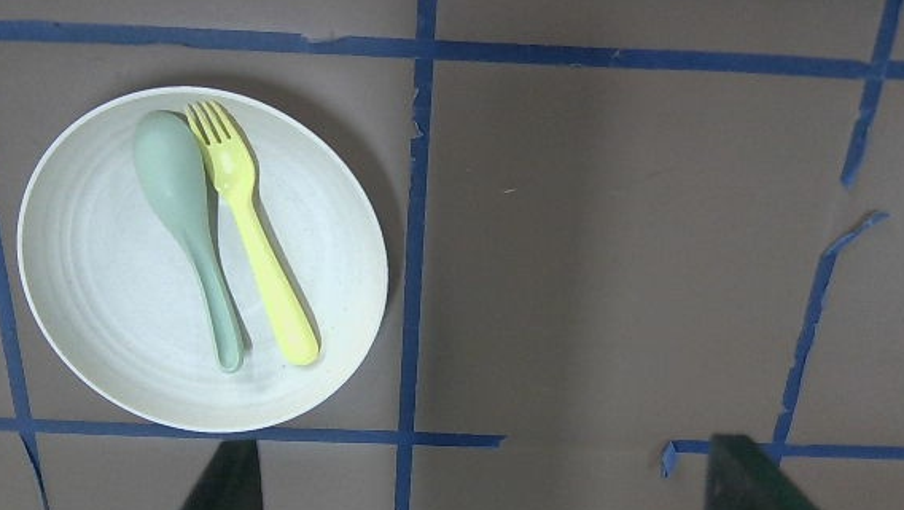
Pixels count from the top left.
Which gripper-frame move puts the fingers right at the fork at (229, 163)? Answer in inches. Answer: Approximately 4.8 inches to the left, 1.8 inches up and 9.9 inches forward.
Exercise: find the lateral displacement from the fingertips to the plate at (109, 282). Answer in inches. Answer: I'd say 8.0 inches to the left.
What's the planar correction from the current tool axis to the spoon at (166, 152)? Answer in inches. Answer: The alignment correction needed for the spoon at (166, 152) in the end effector's frame is 6.0 inches to the left and 2.1 inches up.
